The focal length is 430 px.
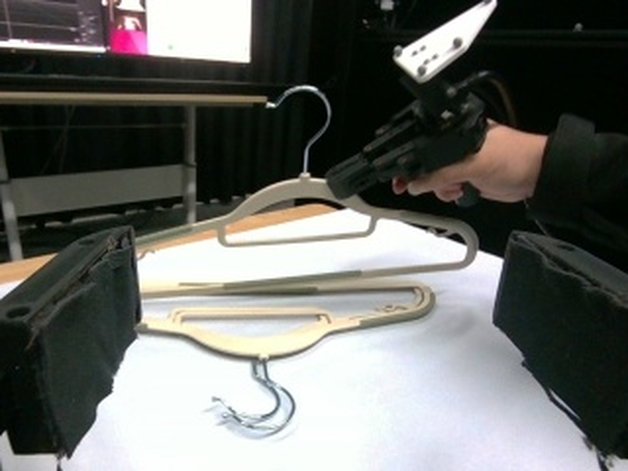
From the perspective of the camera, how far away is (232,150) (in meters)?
2.623

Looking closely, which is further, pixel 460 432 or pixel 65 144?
pixel 65 144

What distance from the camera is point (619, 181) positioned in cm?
35.0

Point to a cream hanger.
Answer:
(324,210)

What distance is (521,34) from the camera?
117.6 centimetres

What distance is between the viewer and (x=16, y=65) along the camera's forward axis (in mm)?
1426

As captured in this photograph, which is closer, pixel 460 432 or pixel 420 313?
pixel 460 432

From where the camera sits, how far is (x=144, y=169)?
1.842 m

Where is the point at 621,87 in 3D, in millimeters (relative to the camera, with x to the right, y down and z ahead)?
(707, -343, 1044)

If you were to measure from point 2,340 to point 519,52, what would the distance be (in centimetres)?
137.1

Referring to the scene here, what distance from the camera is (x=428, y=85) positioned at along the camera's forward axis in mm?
327

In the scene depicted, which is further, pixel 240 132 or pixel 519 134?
pixel 240 132

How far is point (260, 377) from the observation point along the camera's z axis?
0.343 metres

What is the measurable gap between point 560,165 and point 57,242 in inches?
82.67

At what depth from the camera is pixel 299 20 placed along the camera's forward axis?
2.577 metres

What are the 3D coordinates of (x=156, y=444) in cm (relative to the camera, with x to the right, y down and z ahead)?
(-10.4, 13.8, 27.1)

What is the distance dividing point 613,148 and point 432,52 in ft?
0.545

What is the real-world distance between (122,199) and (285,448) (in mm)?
1774
